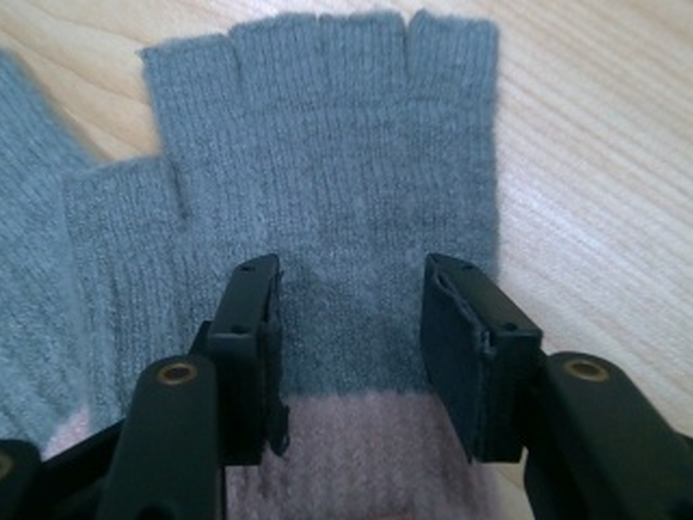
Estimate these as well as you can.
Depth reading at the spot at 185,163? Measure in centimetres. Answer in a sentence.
It's roughly 10.7 cm from the lens.
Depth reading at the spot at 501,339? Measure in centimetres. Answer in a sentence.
It's roughly 6.9 cm from the lens.
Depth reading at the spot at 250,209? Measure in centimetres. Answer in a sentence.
It's roughly 10.3 cm from the lens.
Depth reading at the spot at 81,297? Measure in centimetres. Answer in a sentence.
It's roughly 9.8 cm from the lens.
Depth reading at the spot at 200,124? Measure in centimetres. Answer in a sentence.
It's roughly 11.2 cm from the lens.
